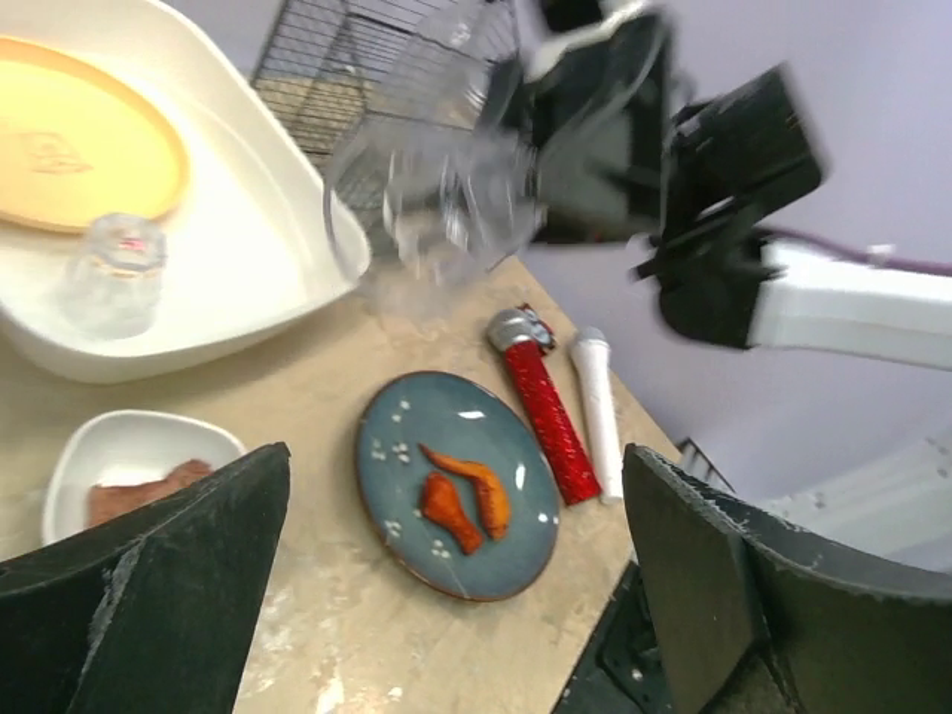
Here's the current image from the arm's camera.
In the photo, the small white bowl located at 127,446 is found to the left of the gripper.
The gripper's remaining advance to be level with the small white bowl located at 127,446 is 0.121m.
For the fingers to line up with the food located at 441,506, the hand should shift 0.027m left.
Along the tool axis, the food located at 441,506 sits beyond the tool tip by 0.144m.
